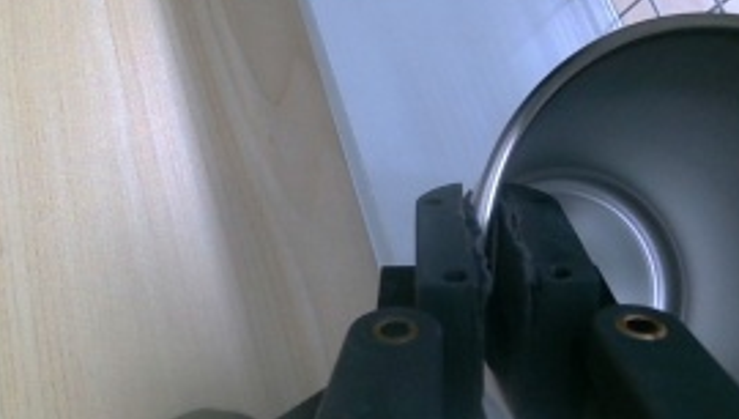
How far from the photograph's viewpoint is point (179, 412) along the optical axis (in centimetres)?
16.9

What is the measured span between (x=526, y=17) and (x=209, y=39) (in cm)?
13.0

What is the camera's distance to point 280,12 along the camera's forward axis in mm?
227

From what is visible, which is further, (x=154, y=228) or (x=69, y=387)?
(x=154, y=228)

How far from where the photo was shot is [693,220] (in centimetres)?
16.1

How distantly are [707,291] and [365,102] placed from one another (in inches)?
4.85

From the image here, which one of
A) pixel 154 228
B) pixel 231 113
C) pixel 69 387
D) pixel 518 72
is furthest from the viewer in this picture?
pixel 518 72

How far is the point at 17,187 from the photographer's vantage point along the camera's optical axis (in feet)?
0.580

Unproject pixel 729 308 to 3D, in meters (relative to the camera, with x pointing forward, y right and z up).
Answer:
(0.157, 0.101, -0.028)

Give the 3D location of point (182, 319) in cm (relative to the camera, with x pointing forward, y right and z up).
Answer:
(17.8, -5.3, -3.1)

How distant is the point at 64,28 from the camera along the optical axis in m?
0.198

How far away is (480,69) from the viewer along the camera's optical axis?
22.9cm

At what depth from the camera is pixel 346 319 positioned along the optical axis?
19.2cm

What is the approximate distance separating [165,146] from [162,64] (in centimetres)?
3.0

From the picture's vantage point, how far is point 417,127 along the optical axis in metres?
0.209

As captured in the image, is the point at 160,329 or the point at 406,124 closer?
the point at 160,329

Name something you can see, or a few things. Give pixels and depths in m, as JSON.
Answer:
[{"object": "white shelf", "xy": [425, 23], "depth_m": 0.228}]

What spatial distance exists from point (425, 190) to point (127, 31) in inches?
4.42
